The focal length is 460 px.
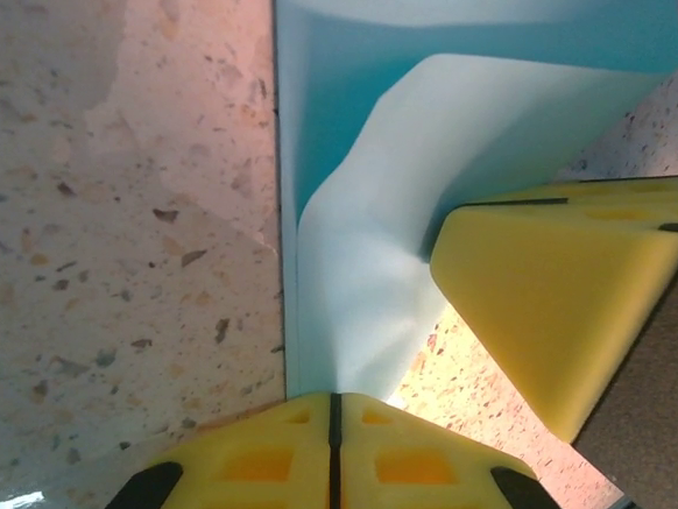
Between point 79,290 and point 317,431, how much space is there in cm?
4.1

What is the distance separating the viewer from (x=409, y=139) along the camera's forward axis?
79mm

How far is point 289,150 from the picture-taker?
67mm

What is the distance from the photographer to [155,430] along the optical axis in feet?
0.238

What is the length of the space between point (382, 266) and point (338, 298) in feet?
0.036

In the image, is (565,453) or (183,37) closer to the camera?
(183,37)

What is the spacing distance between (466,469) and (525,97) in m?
0.072

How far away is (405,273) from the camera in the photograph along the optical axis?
3.65 inches

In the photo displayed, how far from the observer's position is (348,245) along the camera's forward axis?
81 mm

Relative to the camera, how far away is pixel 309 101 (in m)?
0.065

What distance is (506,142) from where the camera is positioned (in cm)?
9.4

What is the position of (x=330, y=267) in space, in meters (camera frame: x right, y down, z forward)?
(-0.002, 0.002, 0.080)

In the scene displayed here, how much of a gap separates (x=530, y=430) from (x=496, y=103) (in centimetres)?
13.4

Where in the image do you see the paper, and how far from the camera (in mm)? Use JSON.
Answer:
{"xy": [423, 145], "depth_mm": 81}

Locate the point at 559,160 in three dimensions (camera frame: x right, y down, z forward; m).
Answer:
(0.053, -0.023, 0.109)

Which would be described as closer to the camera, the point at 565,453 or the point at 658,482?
the point at 658,482

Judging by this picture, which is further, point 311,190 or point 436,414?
point 436,414

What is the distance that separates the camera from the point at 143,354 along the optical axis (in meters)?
0.066
